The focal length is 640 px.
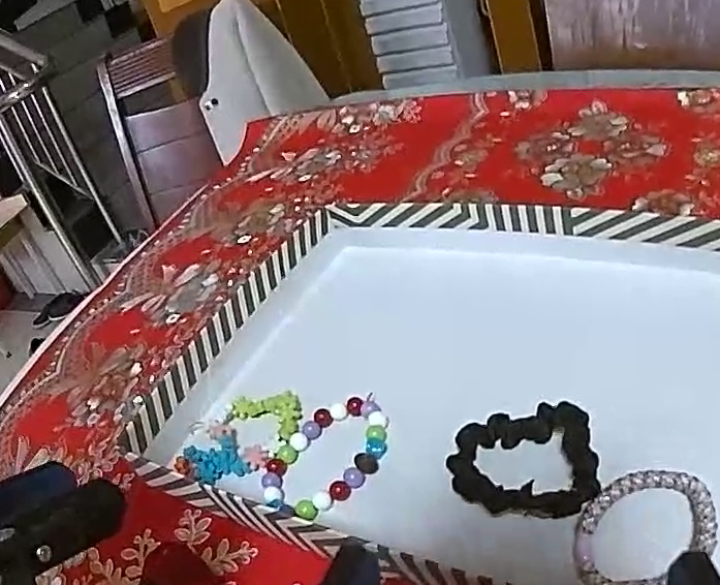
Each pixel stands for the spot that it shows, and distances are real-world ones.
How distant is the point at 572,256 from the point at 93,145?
2343 millimetres

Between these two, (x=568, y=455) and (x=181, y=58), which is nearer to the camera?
(x=568, y=455)

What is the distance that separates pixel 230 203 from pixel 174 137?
26.75 inches

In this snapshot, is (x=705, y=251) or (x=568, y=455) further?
(x=705, y=251)

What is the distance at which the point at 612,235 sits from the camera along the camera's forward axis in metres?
0.34

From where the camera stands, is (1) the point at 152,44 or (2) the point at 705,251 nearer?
(2) the point at 705,251

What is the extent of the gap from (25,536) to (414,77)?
129.2cm

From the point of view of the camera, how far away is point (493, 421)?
27.8 cm

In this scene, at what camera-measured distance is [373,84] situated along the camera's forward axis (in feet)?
4.49

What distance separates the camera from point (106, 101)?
4.216ft

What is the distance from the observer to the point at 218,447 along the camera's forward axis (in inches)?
13.68

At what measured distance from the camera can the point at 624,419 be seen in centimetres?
26.3

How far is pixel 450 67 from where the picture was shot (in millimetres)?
1262

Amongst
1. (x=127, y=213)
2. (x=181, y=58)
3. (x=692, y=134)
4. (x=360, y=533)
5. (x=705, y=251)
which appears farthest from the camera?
(x=127, y=213)

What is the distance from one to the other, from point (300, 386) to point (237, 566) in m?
0.12

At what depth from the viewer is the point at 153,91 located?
123.8cm

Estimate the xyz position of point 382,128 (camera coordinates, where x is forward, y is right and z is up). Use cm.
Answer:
(67.1, 1.9, 17.7)

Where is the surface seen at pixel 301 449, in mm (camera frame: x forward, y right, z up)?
(321, -32, -79)

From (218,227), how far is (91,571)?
36.5 cm

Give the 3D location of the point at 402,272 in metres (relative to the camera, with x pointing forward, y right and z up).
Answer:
(0.420, 0.028, 0.013)

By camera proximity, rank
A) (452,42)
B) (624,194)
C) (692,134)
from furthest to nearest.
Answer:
(452,42) → (692,134) → (624,194)

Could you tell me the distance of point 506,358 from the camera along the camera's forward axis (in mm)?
322

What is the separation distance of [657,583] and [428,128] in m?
0.52
